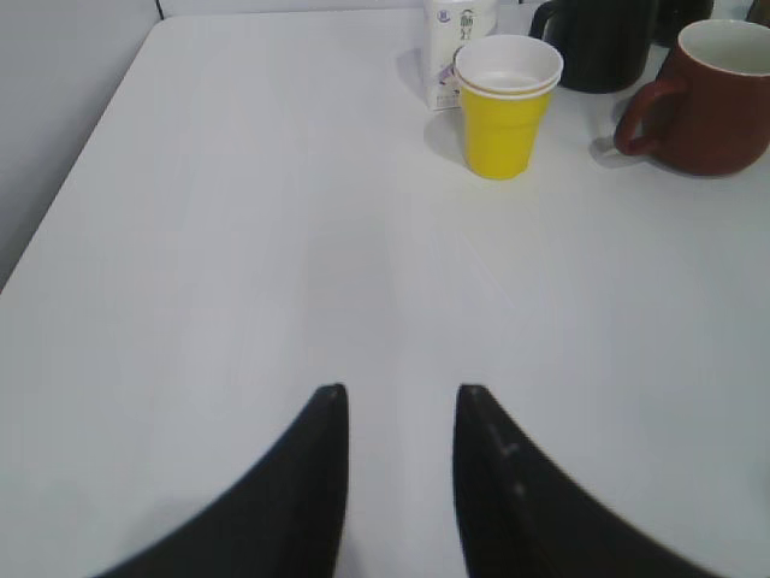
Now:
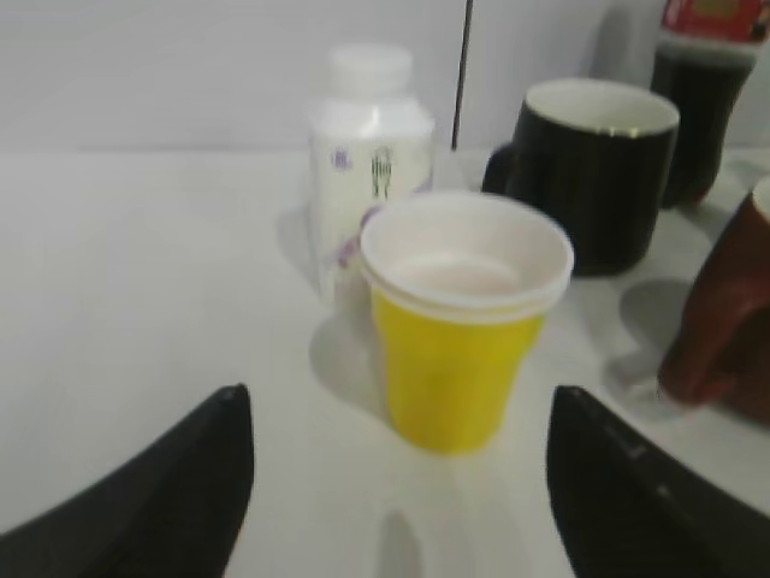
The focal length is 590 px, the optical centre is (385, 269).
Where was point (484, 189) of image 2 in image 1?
[531, 32]
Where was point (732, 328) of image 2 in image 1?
[650, 105]
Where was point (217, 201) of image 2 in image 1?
[355, 48]
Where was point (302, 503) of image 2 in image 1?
[424, 197]
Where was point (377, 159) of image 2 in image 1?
[464, 15]
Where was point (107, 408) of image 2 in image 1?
[321, 159]
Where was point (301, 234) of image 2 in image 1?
[412, 68]
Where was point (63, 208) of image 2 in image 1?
[261, 55]
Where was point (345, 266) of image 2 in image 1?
[444, 84]
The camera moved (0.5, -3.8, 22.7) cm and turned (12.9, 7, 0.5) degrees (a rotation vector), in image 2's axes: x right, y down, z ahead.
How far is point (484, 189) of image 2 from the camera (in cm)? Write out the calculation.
Same point in image 1: (531, 32)
Lens distortion: small
Without the rotation = (531, 32) rotated by (-12.9, -7, -0.5) degrees = (448, 178)
Parallax in x = 448 - 484 = -36 px
Pixels from centre = 448 - 385 = 63 px
Depth = (focal length · move right - pixels from centre · move ahead) / parallax = (590 · 0.5 - 63 · 22.7) / (-36) = (295 - 1430.1) / (-36) = -1135.1 / (-36) = 31.5 cm
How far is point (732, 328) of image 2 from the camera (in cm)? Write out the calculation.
Same point in image 1: (650, 105)
Lens distortion: small
Without the rotation = (650, 105) rotated by (-12.9, -7, -0.5) degrees = (559, 244)
Parallax in x = 559 - 732 = -173 px
Pixels from centre = 559 - 385 = 174 px
Depth = (focal length · move right - pixels from centre · move ahead) / parallax = (590 · 0.5 - 174 · 22.7) / (-173) = (295 - 3949.8) / (-173) = -3654.8 / (-173) = 21.1 cm
